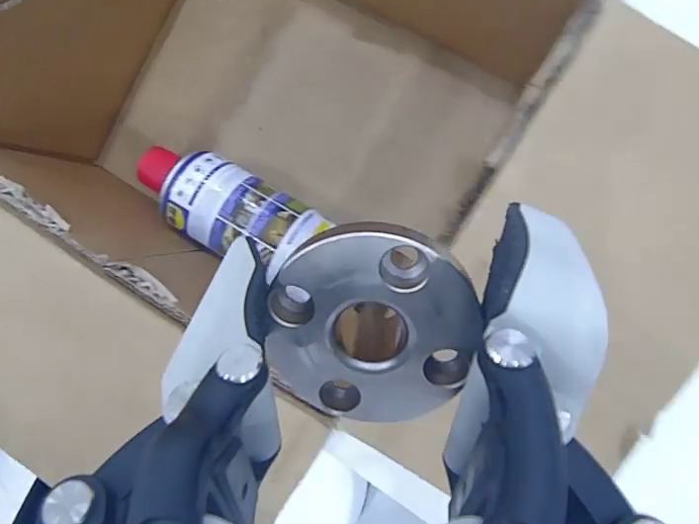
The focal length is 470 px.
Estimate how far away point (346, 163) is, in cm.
37.4
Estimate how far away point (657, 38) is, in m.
0.193
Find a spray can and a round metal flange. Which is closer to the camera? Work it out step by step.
Spray can: pixel (216, 202), depth ≈ 32.5 cm
Round metal flange: pixel (392, 274), depth ≈ 10.4 cm
Comparison: 10.4 < 32.5
Closer: round metal flange
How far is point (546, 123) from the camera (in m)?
0.202
